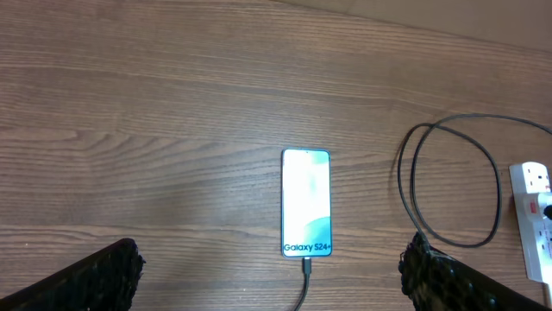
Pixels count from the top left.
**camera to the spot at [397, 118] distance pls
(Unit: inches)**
19.2

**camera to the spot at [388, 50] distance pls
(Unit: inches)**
20.2

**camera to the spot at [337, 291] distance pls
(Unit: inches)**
16.1

